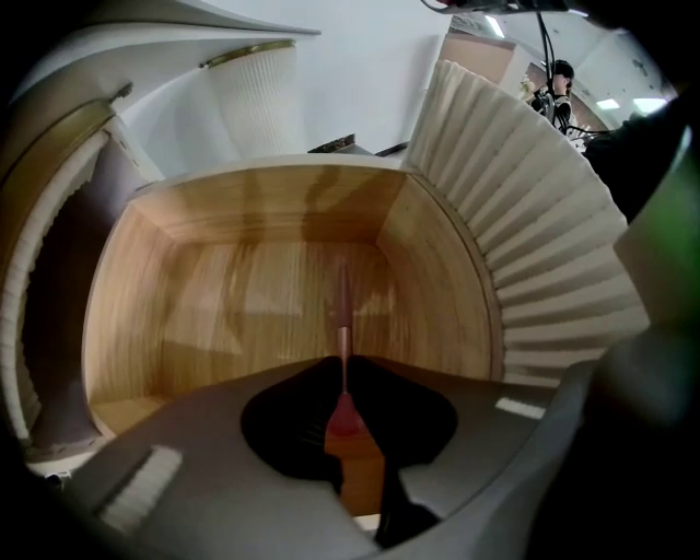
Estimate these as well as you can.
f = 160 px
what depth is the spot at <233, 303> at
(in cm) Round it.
16
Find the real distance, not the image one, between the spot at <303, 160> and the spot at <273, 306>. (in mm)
140
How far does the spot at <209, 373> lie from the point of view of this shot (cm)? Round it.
14
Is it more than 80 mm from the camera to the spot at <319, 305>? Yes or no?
yes
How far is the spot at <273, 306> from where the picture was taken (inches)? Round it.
6
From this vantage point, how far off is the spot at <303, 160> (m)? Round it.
0.11
